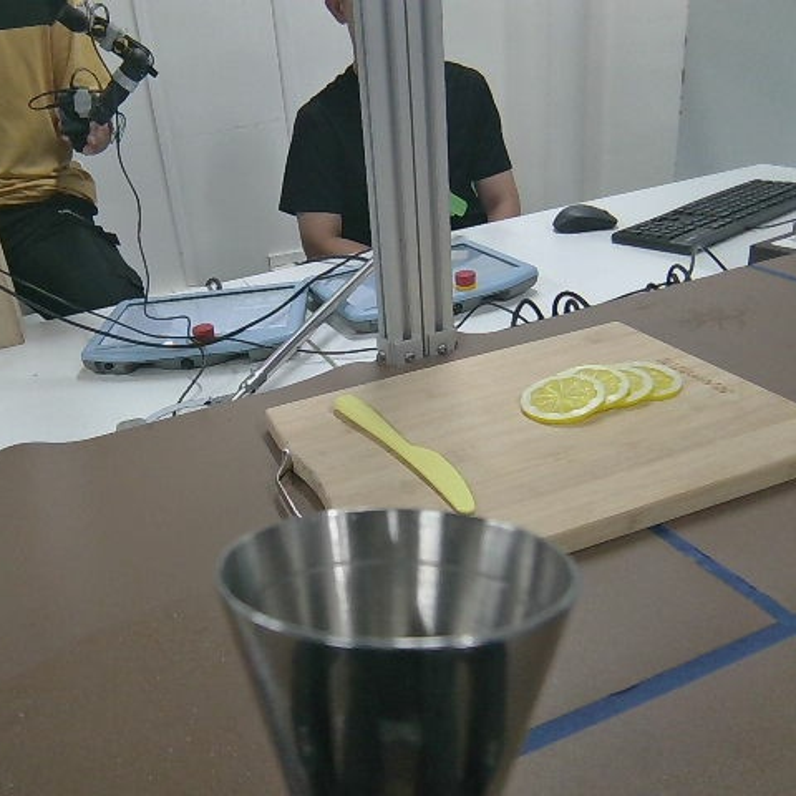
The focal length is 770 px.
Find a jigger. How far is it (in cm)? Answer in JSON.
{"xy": [360, 597], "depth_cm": 20.1}
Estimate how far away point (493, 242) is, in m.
1.36
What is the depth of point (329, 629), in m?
0.20
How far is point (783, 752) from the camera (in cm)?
31.0
